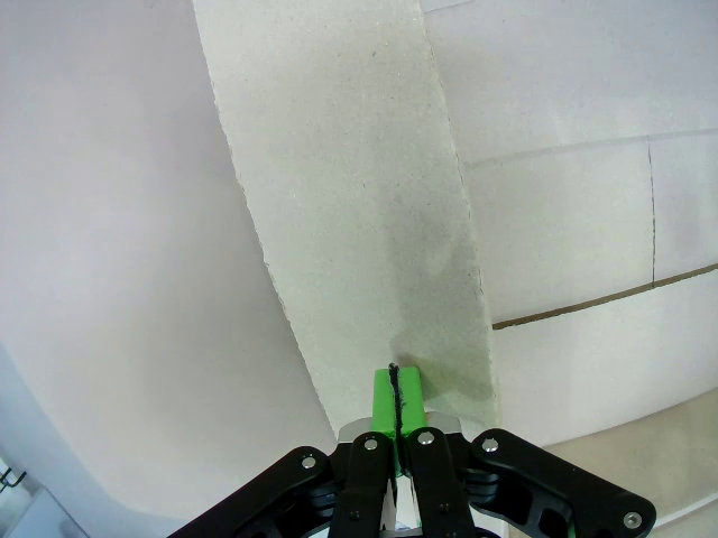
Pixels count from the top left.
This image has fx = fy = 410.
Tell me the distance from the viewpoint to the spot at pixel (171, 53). approx. 19.7 centimetres
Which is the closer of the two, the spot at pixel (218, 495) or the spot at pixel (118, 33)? the spot at pixel (118, 33)
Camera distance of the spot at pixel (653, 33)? approx. 15.5 centimetres
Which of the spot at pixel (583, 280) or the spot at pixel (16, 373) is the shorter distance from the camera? the spot at pixel (583, 280)
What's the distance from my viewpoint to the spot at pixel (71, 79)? approx. 20.7 centimetres
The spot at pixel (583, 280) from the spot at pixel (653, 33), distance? approx. 15.8 centimetres
